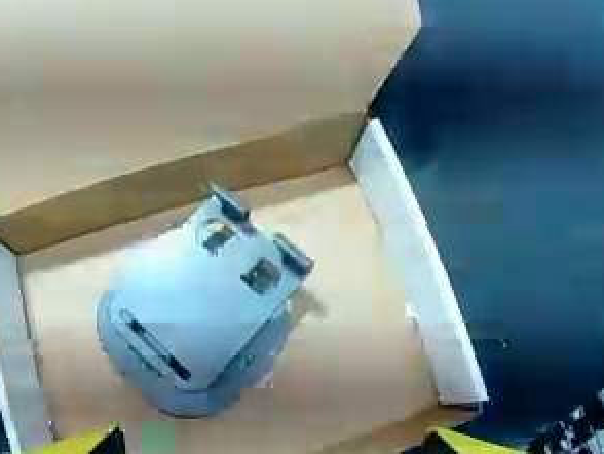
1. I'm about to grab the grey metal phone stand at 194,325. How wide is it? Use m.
0.079 m wide.
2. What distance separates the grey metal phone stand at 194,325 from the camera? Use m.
Estimated at 0.181 m.
